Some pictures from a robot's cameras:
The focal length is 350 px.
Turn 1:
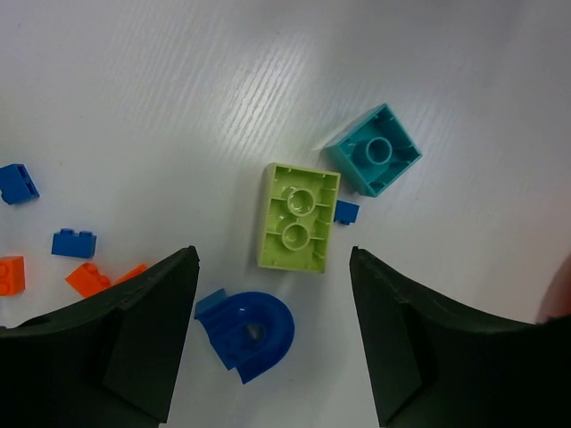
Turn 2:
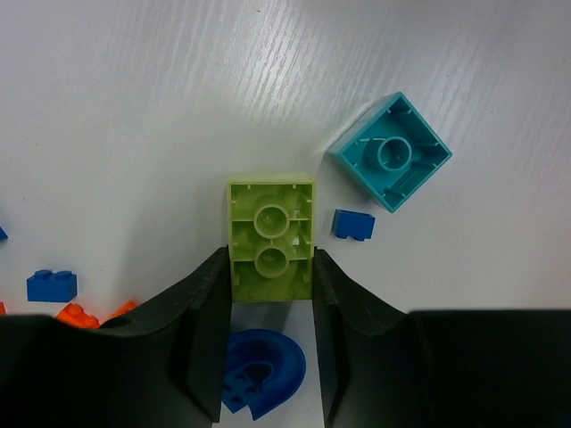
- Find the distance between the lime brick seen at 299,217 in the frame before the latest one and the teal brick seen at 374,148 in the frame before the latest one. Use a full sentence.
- A string stretched from the lime brick seen at 299,217 in the frame before the latest one to the teal brick seen at 374,148 in the frame before the latest one would measure 5 centimeters.
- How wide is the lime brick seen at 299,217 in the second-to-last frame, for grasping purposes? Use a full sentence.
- Side to side, the width of the lime brick seen at 299,217 in the second-to-last frame is about 3 centimeters.
